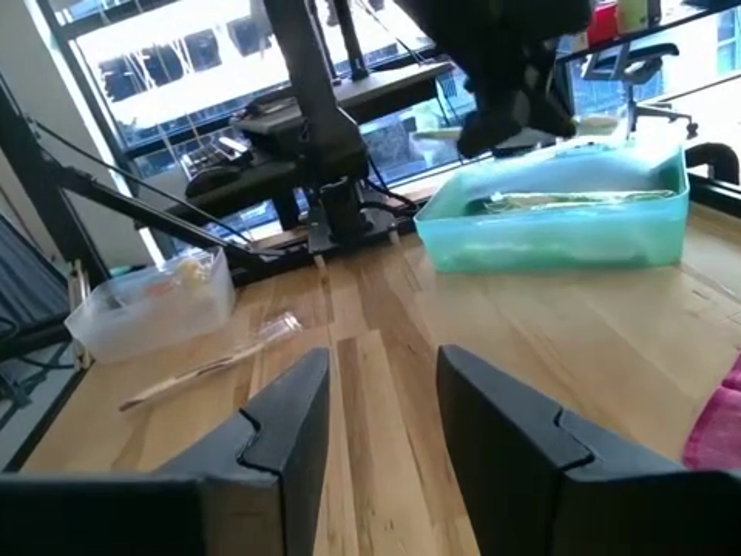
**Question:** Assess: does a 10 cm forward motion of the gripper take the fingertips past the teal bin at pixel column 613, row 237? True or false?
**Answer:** False.

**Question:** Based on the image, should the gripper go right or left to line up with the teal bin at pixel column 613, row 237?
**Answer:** Right.

